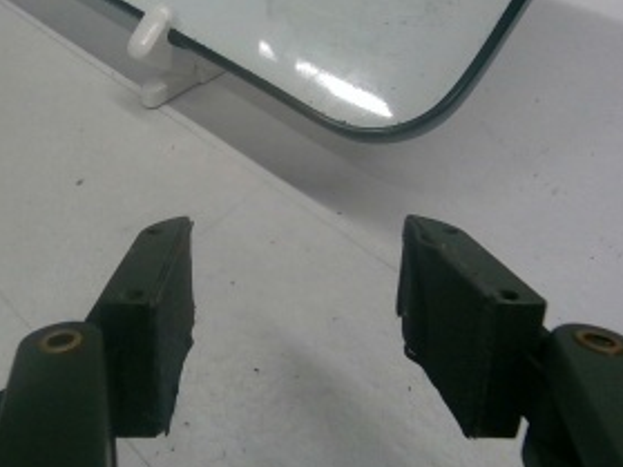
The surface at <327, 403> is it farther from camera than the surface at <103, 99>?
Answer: nope
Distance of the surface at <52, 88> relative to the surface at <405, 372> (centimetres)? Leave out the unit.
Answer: 18.4
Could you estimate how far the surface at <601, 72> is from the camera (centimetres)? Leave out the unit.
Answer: 24.2
